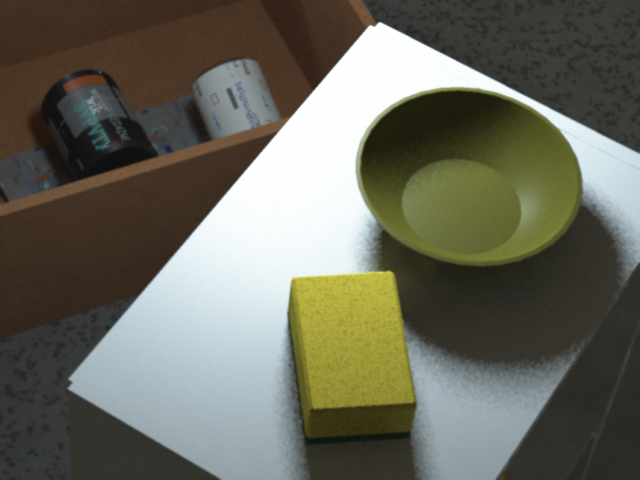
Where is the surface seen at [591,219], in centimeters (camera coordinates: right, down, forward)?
(16.0, -1.2, 117.2)

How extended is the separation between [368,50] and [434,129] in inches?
3.34

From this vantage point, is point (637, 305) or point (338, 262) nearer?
point (338, 262)

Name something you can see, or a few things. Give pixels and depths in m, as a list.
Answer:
- sponge [350,358]: 1.058 m

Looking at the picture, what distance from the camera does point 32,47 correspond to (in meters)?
1.884

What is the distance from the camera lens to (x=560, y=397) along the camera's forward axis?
1401mm

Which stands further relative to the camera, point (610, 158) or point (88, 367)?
point (610, 158)

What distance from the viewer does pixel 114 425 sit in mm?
1072

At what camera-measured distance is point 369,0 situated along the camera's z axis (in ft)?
6.509

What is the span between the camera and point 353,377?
1.051 metres

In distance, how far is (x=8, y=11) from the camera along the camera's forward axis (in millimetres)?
1832

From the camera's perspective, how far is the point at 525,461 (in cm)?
136.7

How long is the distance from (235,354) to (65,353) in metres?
0.635

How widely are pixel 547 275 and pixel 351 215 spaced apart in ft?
0.389

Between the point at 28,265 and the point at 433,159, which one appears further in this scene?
the point at 28,265

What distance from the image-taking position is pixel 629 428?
4.569ft

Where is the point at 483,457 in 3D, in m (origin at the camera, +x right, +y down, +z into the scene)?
(0.088, 0.117, 1.068)

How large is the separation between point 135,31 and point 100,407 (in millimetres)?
913
